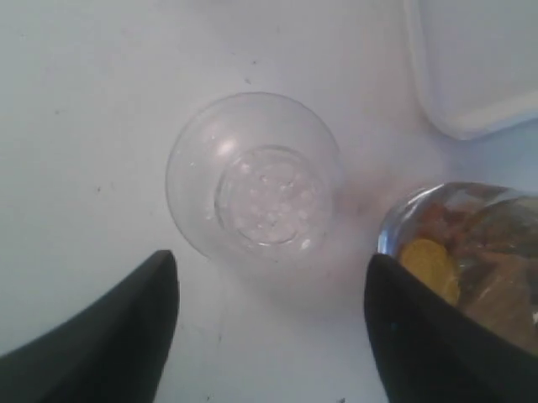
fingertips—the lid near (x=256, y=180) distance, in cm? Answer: 10.5
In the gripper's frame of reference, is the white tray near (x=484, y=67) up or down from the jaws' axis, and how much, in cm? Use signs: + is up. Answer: 5.4
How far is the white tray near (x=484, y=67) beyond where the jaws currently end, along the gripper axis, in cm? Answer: 13.2
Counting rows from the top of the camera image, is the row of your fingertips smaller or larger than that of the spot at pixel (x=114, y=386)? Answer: smaller
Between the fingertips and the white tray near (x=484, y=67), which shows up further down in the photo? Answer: the fingertips
